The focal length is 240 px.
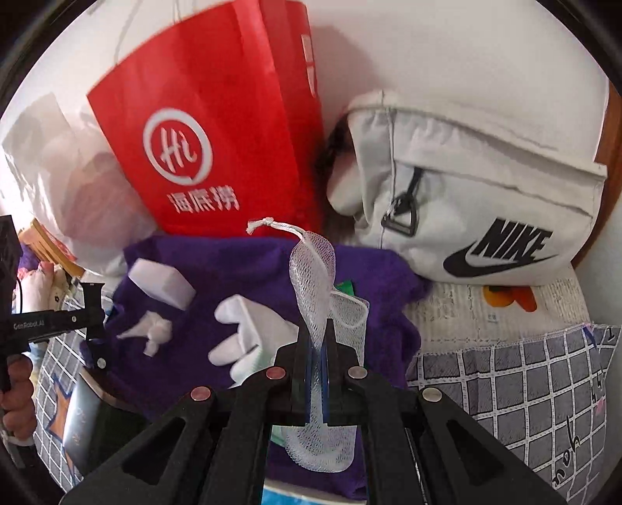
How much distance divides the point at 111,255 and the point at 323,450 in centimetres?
36.8

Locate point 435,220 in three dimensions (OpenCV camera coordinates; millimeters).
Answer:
(102, -37, 185)

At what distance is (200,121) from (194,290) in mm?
186

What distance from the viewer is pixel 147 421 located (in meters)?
0.165

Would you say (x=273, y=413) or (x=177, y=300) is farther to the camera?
(x=177, y=300)

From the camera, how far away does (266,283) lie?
25.4 centimetres

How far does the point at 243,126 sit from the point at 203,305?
0.191 meters

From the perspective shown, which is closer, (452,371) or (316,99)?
(452,371)

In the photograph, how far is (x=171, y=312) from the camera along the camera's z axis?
0.802ft

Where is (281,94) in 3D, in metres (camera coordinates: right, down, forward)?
(-0.025, -0.123, 0.140)

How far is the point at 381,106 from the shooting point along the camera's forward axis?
150 millimetres

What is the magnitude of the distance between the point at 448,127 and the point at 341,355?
17.5 centimetres

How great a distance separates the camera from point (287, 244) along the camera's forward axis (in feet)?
0.801

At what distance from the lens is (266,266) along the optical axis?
25.3 cm

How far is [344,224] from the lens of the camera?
0.302 meters

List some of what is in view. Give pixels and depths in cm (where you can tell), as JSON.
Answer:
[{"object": "mesh pouch", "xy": [313, 280]}, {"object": "towel", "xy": [249, 264], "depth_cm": 25.9}]

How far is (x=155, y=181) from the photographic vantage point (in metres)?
0.215
